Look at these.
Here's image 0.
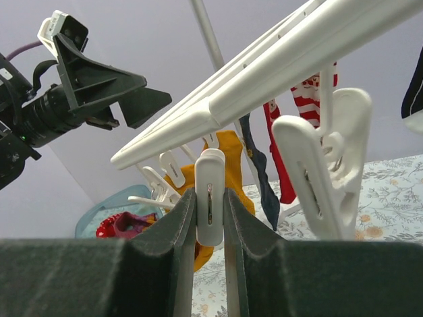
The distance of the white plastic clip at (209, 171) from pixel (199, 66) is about 23.4 inches.
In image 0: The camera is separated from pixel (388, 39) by 21.7 inches.
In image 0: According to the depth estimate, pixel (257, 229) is 3.5 inches from the camera.
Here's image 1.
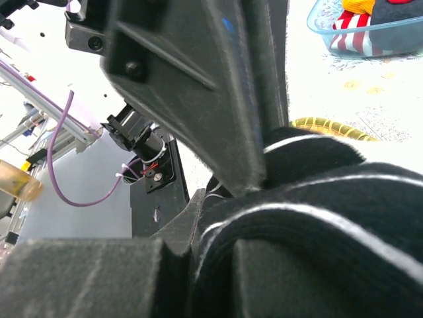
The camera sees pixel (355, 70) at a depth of 17.8 inches.
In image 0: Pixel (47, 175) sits 35.9 inches from the camera.
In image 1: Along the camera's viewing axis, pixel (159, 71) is 3.8 inches out.
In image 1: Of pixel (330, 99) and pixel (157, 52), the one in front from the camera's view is pixel (157, 52).
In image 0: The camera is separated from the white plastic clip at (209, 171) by 5.0 inches.
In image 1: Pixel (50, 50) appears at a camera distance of 15.1 inches.
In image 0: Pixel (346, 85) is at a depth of 24.3 inches.
